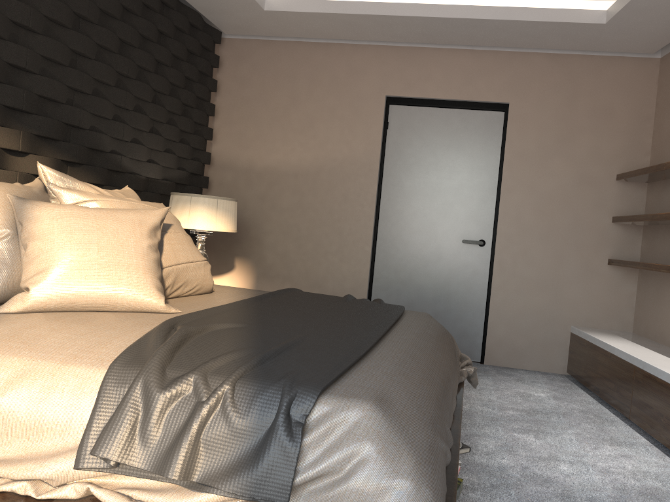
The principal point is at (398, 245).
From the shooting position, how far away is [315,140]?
479cm

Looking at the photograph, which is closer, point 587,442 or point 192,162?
point 587,442

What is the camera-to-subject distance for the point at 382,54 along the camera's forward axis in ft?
15.4

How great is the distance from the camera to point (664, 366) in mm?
3152

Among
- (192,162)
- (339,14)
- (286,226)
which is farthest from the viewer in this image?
(286,226)

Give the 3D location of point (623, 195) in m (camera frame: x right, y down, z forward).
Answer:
(1.73, -0.38, 4.43)

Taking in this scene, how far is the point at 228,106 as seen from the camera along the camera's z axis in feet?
16.1

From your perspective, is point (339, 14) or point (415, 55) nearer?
point (339, 14)

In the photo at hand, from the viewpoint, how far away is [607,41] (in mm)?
4155

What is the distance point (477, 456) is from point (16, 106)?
2719 millimetres

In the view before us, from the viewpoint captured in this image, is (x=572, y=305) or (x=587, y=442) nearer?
(x=587, y=442)

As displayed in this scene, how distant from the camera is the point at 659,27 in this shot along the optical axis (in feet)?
12.5

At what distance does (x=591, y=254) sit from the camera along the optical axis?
4.47 meters

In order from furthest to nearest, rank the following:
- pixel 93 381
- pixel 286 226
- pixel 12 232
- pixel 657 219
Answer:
1. pixel 286 226
2. pixel 657 219
3. pixel 12 232
4. pixel 93 381

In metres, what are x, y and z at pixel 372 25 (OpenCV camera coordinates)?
(-0.19, -1.64, 4.29)

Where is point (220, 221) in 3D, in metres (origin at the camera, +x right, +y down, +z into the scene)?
(-1.17, -0.15, 3.77)

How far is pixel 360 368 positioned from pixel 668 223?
298 centimetres

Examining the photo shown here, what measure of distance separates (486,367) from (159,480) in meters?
3.43

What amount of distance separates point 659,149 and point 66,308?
3969 millimetres

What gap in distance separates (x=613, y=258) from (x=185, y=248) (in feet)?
10.7

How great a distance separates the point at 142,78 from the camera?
12.4ft

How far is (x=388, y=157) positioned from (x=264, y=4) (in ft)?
4.86

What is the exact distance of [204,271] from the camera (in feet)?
8.16
